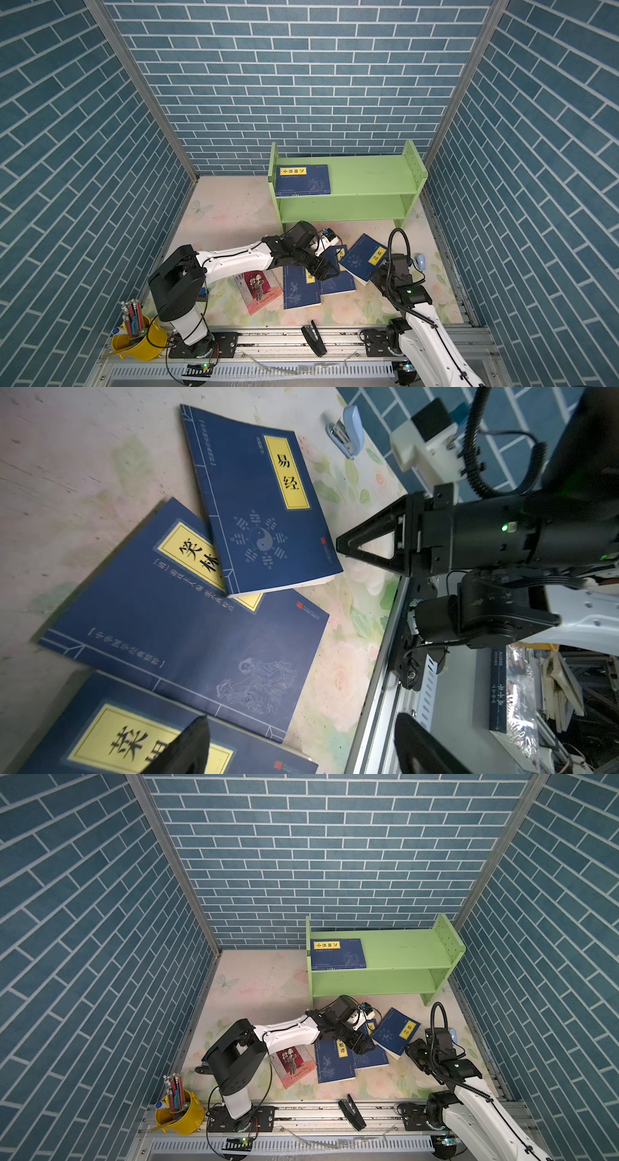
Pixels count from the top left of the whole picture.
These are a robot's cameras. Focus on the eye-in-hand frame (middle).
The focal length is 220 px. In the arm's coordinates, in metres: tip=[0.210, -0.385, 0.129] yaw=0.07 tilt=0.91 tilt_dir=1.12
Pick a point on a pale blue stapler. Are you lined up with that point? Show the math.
Pale blue stapler: at (347, 431)
Where the gripper would land if lowered straight down: (227, 698)
Offset right in the image: about 0.139 m
Offset up in the image: about 0.343 m
Image right, in the arm's axes = (cos(yaw), sin(yaw)) = (cos(0.07), sin(0.07)) = (0.998, 0.070)
Image up, in the arm's axes = (-sin(yaw), cos(yaw)) = (-0.070, 0.998)
Move = offset right * image right + offset up * image up = 0.139 * (0.998, 0.070) + 0.343 * (-0.070, 0.998) = (0.115, 0.352) m
New position = tip + move = (0.210, -0.385) + (0.115, 0.352) = (0.325, -0.033) m
Distance to move = sqrt(0.115^2 + 0.352^2) = 0.370 m
Lined up (within 0.02 m)? 0.370 >= 0.02, so no
